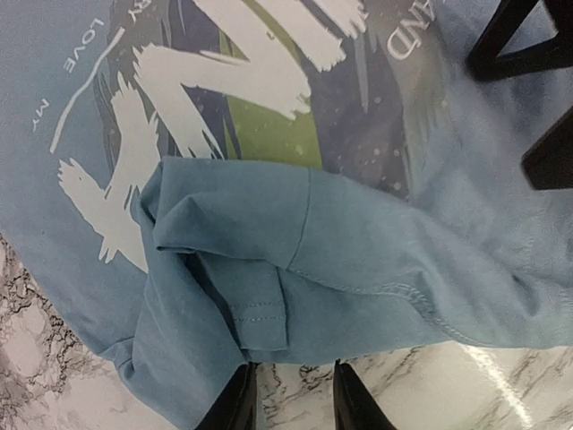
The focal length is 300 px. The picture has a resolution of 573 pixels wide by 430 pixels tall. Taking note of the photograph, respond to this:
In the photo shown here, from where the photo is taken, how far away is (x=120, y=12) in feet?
0.49

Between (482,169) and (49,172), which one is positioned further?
(49,172)

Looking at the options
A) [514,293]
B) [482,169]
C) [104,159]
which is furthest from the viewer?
[104,159]

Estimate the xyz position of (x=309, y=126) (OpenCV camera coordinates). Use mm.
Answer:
(8, -45, 139)

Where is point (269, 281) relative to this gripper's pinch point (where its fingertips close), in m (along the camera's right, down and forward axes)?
(-0.011, -0.027, 0.037)

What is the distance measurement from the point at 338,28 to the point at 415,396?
0.666ft

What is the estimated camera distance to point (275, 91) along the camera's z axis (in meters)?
0.14

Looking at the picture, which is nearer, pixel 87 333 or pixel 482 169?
pixel 482 169

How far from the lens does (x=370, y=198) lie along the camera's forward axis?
0.406 ft

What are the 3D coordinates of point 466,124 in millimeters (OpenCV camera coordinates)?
(88, -49, 130)

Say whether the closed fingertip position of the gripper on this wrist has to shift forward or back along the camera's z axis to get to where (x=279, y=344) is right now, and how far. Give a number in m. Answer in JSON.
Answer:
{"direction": "forward", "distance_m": 0.037}

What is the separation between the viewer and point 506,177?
5.06 inches

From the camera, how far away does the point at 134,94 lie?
0.487 feet

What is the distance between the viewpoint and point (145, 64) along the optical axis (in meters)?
0.15

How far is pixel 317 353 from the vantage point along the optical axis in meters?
0.13

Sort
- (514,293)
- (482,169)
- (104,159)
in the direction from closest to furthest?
(514,293) < (482,169) < (104,159)

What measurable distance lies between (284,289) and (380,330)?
0.163 feet

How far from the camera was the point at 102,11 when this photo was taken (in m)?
0.15

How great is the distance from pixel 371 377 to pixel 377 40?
0.18 meters

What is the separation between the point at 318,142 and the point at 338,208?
0.04 meters

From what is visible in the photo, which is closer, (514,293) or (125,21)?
(514,293)

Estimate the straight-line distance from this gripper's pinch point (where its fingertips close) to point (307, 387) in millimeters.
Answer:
63

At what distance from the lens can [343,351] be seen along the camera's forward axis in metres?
0.13

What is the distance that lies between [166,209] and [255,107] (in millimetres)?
66

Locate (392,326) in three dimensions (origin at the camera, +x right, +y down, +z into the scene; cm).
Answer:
(4.7, 4.9, 13.0)

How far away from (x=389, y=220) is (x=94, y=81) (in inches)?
7.58

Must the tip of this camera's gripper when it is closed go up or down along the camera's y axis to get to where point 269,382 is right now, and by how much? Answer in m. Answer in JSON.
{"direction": "down", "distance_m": 0.033}
